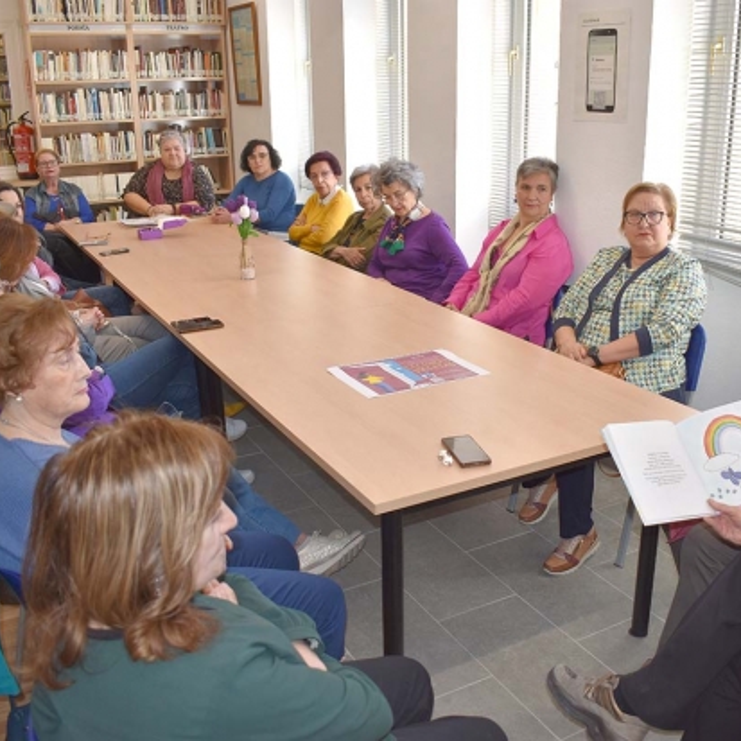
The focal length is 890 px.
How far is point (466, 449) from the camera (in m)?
2.22
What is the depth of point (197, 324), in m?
3.43
